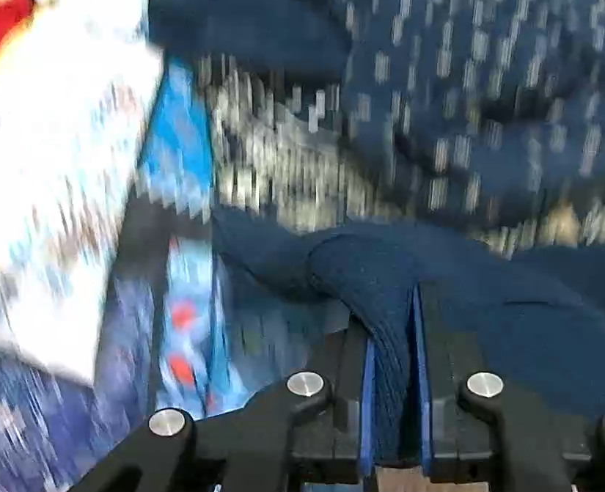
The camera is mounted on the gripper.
Give me the depth of the point at (397, 95). Reply in plain English.
=> From where the picture was taken, the point at (397, 95) is about 30.8 cm away.
What is the true 3D distance from the point at (397, 95) to the point at (245, 414)? Reply in plain English.
=> Between the point at (397, 95) and the point at (245, 414), the distance is 28.0 cm.
In three-dimensional space, how far apart are the point at (435, 208) and the point at (384, 117)? Reply in plain English.
=> The real-world distance between the point at (435, 208) and the point at (384, 117) is approximately 8.2 cm.
Of the point at (384, 117) and the point at (99, 489), which one is farther from the camera? Reply in plain English.
=> Depth comparison of the point at (99, 489) and the point at (384, 117): the farther is the point at (384, 117).
How far is the point at (373, 41) from where the picture was taken? Reply in plain English.
=> The camera sees the point at (373, 41) at a depth of 33.0 cm.
Please identify which of the point at (245, 414) and the point at (435, 208) is nearest the camera. Reply in plain English.
=> Weighing the point at (245, 414) against the point at (435, 208) for camera distance, the nearer is the point at (245, 414).
Estimate the distance between the camera and the point at (201, 314). Reply in plain English.
=> In this image, the depth of the point at (201, 314) is roughly 26.6 cm.
Between the point at (99, 489) and the point at (201, 314), what's the distance? Reply in plain English.
=> The distance from the point at (99, 489) to the point at (201, 314) is 20.6 cm.
